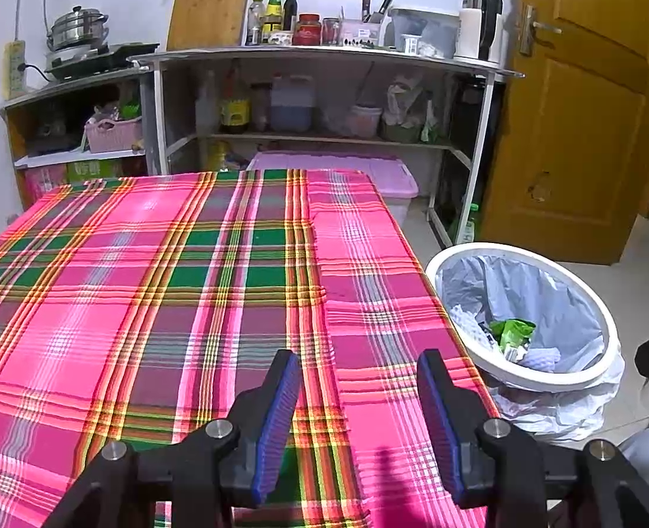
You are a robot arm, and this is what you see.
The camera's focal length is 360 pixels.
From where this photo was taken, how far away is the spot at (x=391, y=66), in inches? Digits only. 47
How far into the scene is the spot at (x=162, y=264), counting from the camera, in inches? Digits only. 14
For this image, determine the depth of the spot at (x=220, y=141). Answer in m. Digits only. 1.36
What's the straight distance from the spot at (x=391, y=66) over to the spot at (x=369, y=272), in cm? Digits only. 114
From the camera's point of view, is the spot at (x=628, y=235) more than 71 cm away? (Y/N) Y.
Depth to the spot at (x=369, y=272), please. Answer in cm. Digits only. 35
